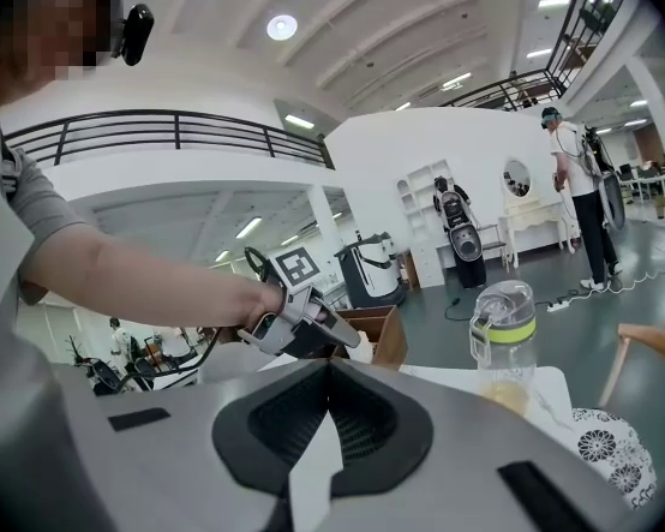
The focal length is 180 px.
- How far does the camera sit from point (431, 344)? Answer in a sentence.
- Point (431, 344) sits about 1.41 meters away.
- Report the point-to-point distance between point (492, 322) and point (395, 186). Tell me briefly.
- About 3.27 meters.
- Tell me the distance between the camera and point (304, 180). Tell me briefly.
- Looks like 2.94 meters.
